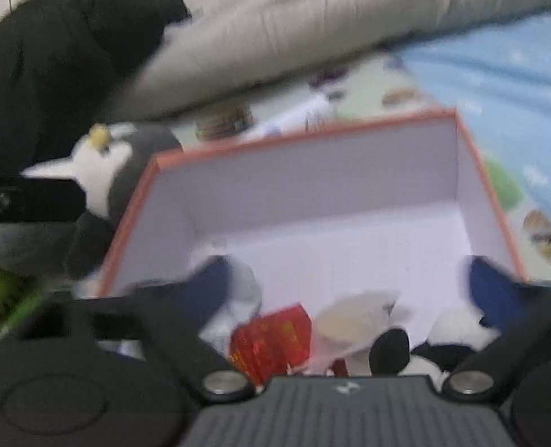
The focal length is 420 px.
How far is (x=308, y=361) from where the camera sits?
12.78 inches

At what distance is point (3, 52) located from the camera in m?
0.599

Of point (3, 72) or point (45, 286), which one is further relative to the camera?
point (3, 72)

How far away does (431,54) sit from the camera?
61.4 centimetres

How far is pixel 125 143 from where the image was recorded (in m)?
0.482

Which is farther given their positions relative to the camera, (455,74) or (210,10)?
(210,10)

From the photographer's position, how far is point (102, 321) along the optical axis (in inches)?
3.33

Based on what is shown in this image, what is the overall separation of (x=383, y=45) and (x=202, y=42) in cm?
31.7

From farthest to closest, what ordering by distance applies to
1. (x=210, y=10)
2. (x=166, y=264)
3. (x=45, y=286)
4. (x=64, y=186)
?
(x=210, y=10) → (x=45, y=286) → (x=166, y=264) → (x=64, y=186)

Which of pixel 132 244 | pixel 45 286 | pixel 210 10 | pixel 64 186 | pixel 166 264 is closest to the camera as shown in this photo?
pixel 64 186

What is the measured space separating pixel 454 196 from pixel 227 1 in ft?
1.912

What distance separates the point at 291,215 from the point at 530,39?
0.541 meters

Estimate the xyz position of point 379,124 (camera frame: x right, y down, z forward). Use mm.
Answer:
(93, -90, 363)

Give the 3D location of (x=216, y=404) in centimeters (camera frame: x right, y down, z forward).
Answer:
(-1.0, 2.8, 6.0)

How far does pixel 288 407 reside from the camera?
56mm

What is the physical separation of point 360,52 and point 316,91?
0.424 feet

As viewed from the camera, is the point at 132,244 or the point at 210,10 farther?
the point at 210,10

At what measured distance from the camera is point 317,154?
1.282 feet

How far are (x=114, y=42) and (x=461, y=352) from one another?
1.903 ft

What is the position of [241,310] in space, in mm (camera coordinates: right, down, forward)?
(-34, 85, 404)

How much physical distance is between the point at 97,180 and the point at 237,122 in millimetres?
245

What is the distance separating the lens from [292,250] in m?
0.439

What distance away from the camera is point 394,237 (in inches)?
16.11
